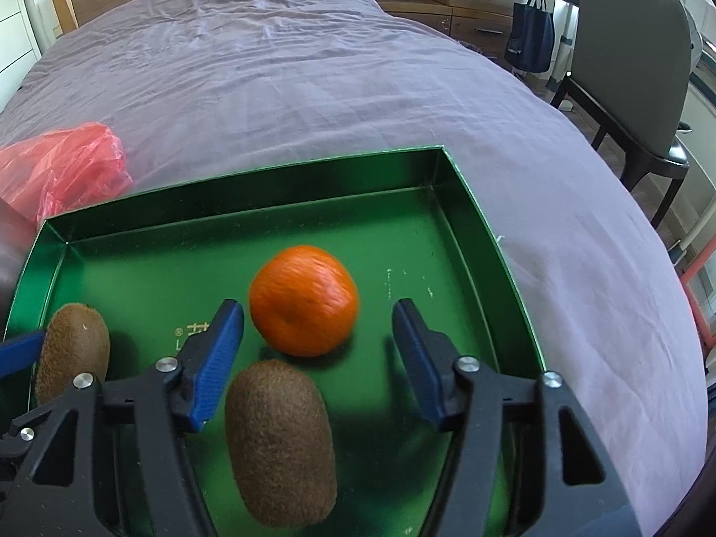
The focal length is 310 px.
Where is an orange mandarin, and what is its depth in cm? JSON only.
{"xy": [304, 300], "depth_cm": 11.3}
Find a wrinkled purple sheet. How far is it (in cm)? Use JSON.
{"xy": [277, 67], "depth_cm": 33.6}
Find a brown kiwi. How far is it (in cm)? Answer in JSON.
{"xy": [280, 441], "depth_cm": 8.1}
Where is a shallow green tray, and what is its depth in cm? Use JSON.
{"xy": [409, 257], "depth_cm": 15.8}
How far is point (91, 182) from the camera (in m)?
0.204
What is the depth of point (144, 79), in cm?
39.7
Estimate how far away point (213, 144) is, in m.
0.237
